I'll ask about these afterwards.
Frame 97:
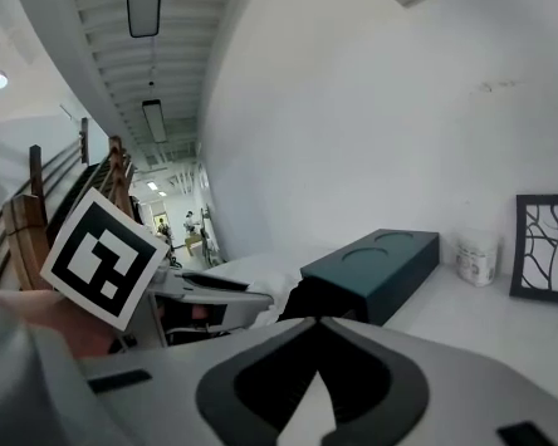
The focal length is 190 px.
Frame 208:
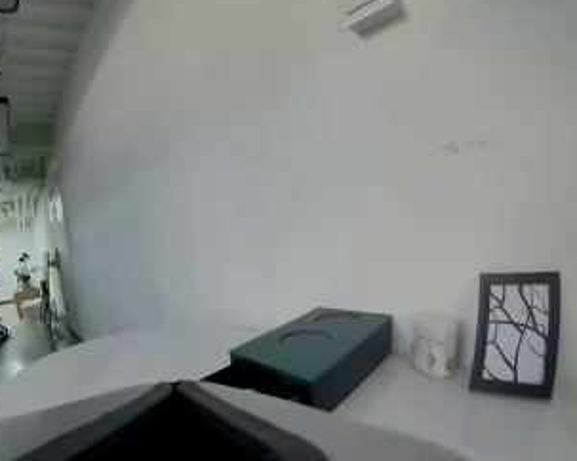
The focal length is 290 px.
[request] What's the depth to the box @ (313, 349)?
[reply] 405 mm
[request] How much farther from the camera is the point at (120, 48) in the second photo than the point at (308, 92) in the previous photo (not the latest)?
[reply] 536 mm
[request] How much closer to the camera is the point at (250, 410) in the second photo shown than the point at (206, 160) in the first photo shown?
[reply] 2389 mm
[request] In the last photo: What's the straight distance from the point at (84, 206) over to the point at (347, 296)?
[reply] 1851 mm
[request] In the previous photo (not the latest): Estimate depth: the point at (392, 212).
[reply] 374 mm
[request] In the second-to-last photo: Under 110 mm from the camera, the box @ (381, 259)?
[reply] no
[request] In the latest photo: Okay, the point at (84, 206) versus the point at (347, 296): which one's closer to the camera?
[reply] the point at (347, 296)
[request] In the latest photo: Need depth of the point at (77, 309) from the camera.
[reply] 2185 mm
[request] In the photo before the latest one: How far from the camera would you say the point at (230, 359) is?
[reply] 64 mm
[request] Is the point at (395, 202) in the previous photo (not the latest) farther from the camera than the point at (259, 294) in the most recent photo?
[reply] no
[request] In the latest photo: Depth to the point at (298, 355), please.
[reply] 392 mm
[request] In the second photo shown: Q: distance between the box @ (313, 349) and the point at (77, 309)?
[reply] 2751 mm
